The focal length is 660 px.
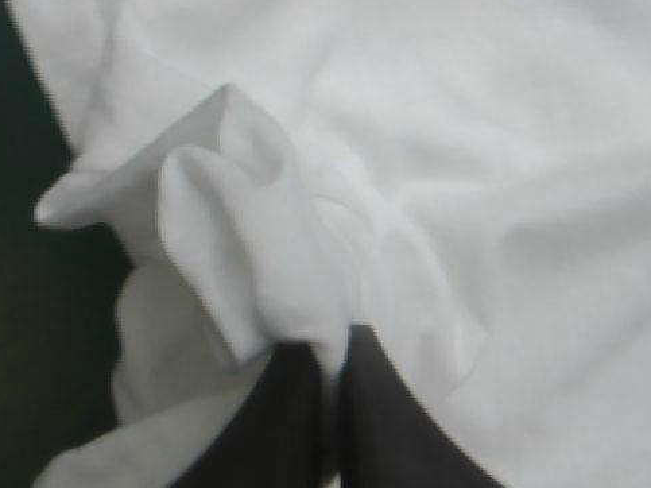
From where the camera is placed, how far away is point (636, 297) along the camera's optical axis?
20.3cm

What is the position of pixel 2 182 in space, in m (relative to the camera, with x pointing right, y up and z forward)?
(-0.085, 0.016, 0.176)

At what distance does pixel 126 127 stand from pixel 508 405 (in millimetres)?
132

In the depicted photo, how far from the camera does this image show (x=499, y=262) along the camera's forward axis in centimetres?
19.2

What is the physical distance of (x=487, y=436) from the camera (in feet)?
0.65

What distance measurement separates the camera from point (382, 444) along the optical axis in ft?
0.27

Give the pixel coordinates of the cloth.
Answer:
[237, 246]

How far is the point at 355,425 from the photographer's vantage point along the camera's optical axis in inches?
3.41

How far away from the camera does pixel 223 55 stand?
0.570 ft

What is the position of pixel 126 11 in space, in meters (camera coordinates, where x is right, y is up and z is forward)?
(-0.051, 0.059, 0.166)

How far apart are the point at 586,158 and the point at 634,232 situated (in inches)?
1.06

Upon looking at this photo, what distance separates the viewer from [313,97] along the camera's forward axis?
18.0cm

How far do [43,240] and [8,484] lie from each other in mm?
72

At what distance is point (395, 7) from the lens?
0.19 m

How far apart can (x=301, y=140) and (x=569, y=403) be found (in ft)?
0.37
